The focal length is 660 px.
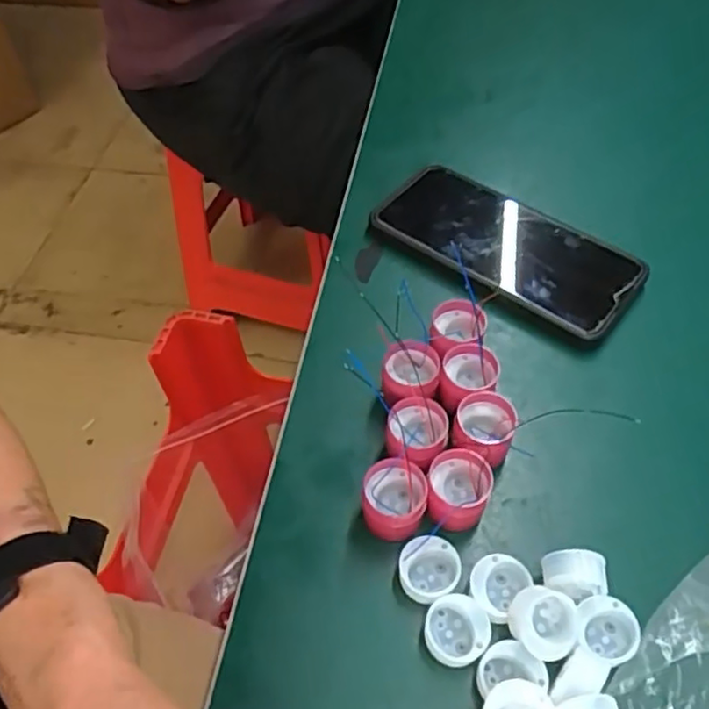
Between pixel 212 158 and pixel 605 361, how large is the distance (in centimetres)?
63.6

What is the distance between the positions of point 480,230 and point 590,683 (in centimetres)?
27.0

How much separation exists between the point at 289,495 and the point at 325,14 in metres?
0.706

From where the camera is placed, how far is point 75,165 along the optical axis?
162.4 centimetres

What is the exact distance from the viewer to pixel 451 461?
0.314 meters

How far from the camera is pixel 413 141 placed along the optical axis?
1.693 ft

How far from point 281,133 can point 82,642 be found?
71.5cm

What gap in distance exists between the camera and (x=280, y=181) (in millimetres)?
869

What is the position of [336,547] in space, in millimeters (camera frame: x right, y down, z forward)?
(-9, 93, 317)

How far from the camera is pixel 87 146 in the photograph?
5.464 ft

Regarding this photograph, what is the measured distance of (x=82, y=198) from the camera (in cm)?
154.8

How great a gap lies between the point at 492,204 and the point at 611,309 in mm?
112

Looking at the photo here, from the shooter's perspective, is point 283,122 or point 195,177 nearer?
point 283,122

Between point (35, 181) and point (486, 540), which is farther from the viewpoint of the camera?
point (35, 181)

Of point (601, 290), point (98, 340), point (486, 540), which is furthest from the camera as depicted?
point (98, 340)

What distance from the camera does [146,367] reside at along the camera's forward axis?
124.4 cm

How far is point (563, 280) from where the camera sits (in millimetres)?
402

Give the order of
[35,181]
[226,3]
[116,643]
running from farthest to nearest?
[35,181], [226,3], [116,643]

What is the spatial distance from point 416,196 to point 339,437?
19.2 centimetres

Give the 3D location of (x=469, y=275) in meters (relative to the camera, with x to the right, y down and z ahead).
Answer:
(0.071, -0.048, 0.404)

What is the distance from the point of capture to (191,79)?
806mm

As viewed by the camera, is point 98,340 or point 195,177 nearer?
point 195,177

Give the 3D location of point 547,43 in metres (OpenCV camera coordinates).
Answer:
(0.183, -0.294, 0.622)
